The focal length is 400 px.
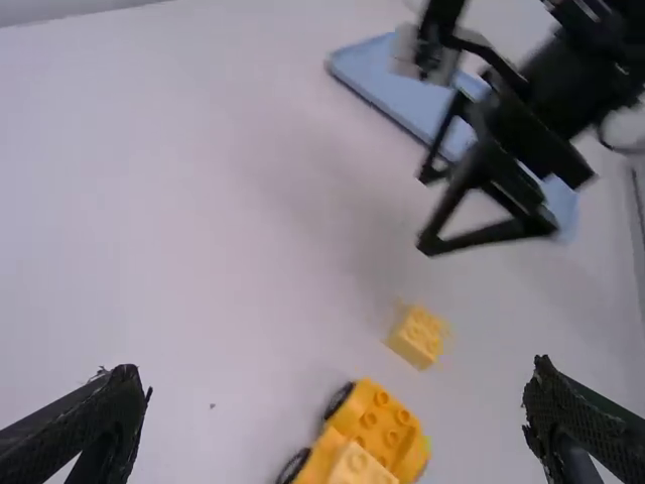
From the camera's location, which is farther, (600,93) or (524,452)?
(524,452)

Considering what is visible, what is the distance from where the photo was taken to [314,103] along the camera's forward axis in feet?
1.475

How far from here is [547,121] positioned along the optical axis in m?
0.219

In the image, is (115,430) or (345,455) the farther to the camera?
(345,455)

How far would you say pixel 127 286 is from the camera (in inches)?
9.49

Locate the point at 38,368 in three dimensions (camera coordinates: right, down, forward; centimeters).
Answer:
(-14.9, 6.3, 19.9)

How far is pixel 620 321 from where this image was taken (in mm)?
432

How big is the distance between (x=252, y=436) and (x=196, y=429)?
31 mm

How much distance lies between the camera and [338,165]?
1.300ft

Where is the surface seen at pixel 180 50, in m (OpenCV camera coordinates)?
(-0.158, -0.204, 0.409)

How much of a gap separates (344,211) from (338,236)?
33 mm

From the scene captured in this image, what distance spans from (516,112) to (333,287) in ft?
0.563

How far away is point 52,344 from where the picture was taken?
0.679ft

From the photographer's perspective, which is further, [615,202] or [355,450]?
[615,202]

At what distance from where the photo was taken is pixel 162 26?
42.3 centimetres

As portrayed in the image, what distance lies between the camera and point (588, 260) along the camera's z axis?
1.581ft

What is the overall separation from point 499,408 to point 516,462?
0.120 ft
